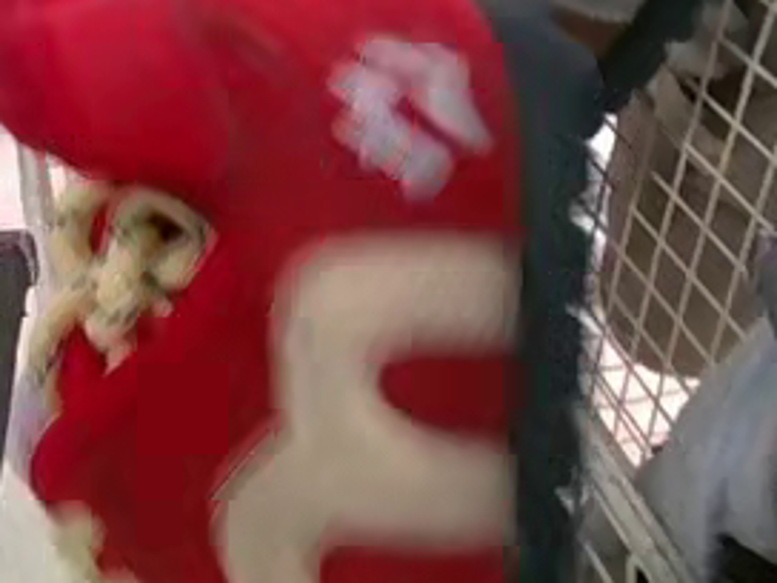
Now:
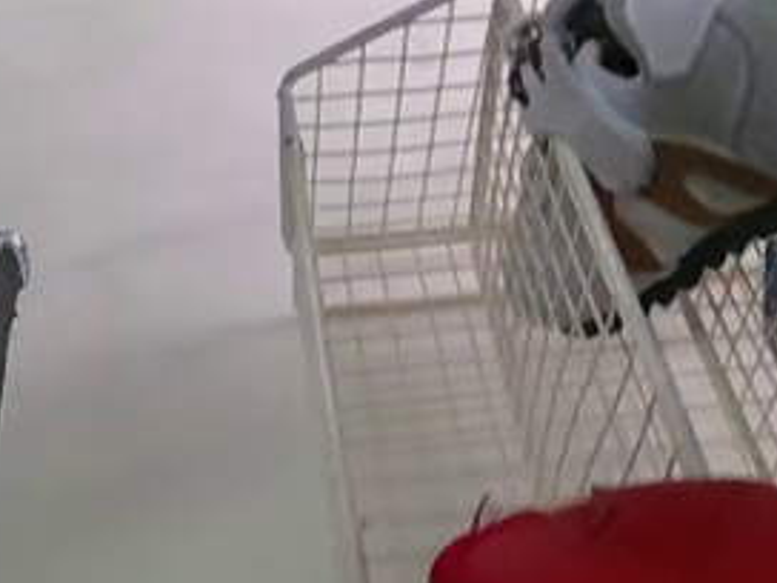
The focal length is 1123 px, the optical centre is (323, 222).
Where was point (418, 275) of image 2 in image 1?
hidden
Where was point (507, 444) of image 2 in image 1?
hidden
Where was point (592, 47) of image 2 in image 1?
out of view
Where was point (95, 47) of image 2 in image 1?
out of view
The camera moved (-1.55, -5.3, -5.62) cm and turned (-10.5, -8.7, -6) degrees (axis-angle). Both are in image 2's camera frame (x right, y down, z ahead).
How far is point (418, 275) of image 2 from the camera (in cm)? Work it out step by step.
Same point in image 1: hidden, so can't triangulate
Estimated depth ≈ 41.4 cm
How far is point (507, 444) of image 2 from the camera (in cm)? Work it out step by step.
Same point in image 1: hidden, so can't triangulate
Estimated depth ≈ 37.7 cm
